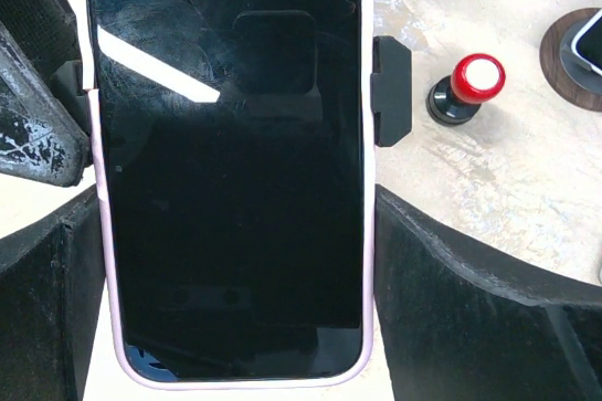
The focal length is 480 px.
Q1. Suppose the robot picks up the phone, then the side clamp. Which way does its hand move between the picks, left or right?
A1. right

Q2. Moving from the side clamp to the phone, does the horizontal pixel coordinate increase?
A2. no

